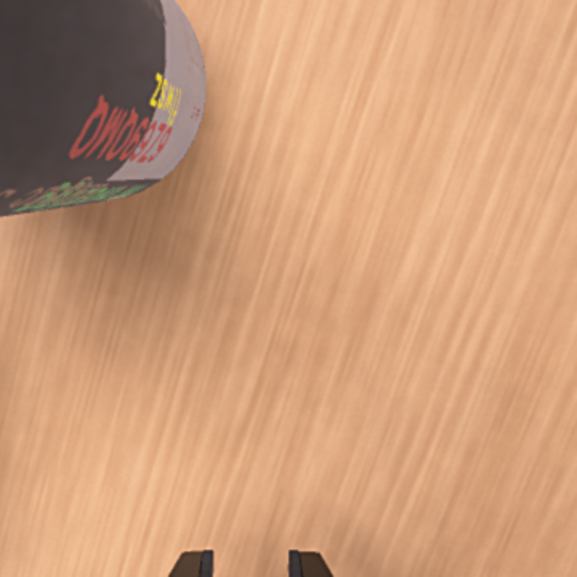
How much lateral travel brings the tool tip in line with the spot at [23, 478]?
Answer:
left: 6.1 centimeters
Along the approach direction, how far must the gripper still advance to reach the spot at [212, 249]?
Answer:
3.6 centimeters
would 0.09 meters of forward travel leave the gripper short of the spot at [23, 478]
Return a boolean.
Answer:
false
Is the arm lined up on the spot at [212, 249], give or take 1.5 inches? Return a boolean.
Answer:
false
